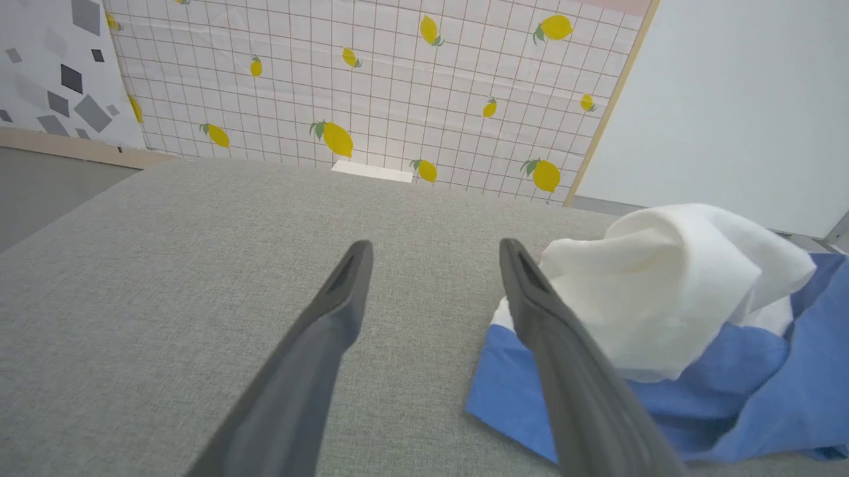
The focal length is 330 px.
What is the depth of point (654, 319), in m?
0.132
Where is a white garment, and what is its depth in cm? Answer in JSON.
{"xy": [688, 269], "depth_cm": 11.9}
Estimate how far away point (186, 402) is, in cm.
16.3
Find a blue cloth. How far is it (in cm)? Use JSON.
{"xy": [756, 401], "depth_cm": 15.4}
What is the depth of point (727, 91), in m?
0.921
